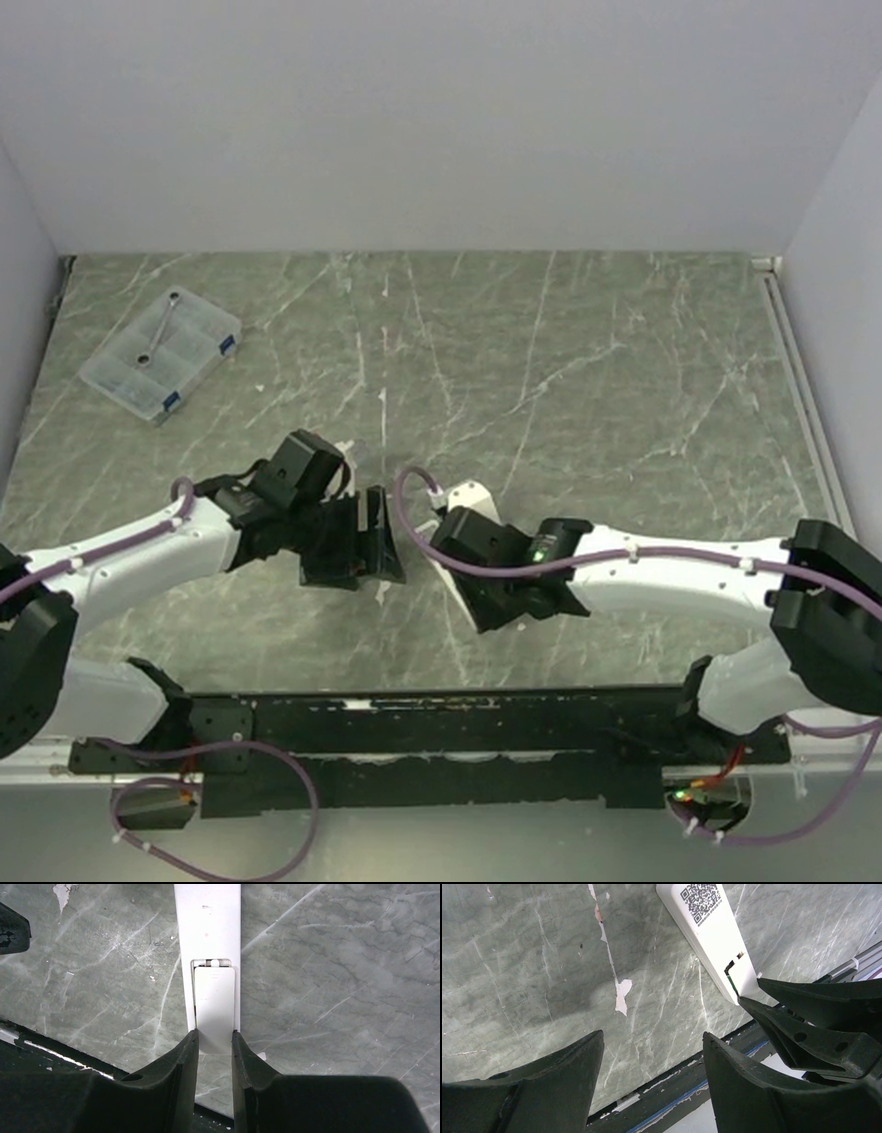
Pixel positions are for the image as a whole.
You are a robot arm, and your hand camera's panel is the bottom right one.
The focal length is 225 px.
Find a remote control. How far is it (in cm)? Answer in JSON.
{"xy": [712, 920], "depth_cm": 16.0}
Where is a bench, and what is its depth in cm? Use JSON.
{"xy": [536, 962], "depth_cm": 13.1}
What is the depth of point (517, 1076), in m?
0.074
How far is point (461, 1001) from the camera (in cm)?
12.1
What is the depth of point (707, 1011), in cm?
24.8
